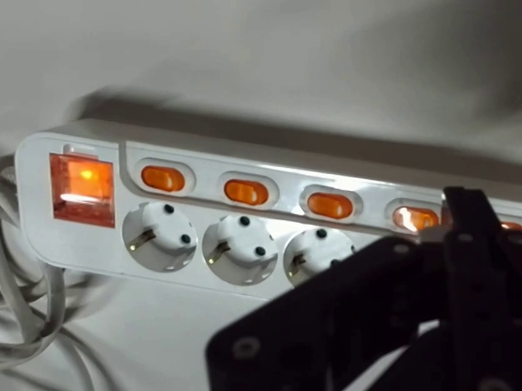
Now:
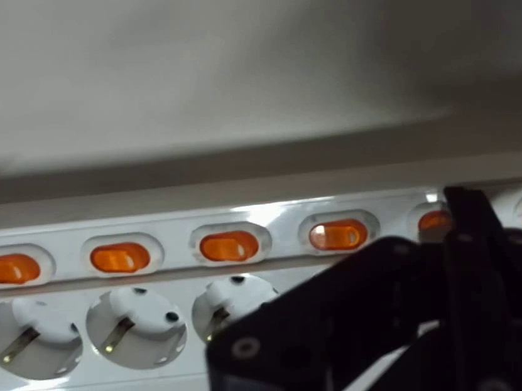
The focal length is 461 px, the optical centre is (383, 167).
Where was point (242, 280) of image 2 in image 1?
[325, 236]
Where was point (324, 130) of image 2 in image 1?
[418, 136]
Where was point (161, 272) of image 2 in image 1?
[272, 211]
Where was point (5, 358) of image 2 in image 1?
[131, 246]
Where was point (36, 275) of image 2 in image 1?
[180, 188]
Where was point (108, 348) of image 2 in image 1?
[210, 260]
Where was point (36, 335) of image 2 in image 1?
[153, 237]
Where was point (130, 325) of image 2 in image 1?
[227, 249]
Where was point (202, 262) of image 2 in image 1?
[305, 212]
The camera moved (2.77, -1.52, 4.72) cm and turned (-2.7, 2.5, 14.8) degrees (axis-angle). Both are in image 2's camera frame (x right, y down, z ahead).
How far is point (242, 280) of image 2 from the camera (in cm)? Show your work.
In image 1: (325, 236)
Lens distortion: small
With the camera's turn undone = (325, 236) rotated by (2.7, -2.5, -14.8) degrees = (322, 230)
Disparity in x = 322 - 242 = 80 px
Pixels from centre = 322 - 383 = -61 px
Depth = (focal length * move right - pixels from centre * move ahead) / disparity = (461 * 2.77 - (-61) * 4.72) / 80 = (1276.97 - (-287.92)) / 80 = 1564.89 / 80 = 19.6 cm
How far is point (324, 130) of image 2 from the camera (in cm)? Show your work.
In image 1: (418, 136)
Lens distortion: small
With the camera's turn undone = (418, 136) rotated by (2.7, -2.5, -14.8) degrees = (386, 109)
Disparity in x = 386 - 324 = 62 px
Pixels from centre = 386 - 383 = 3 px
Depth = (focal length * move right - pixels from centre * move ahead) / disparity = (461 * 2.77 - 3 * 4.72) / 62 = (1276.97 - 14.16) / 62 = 1262.81 / 62 = 20.4 cm
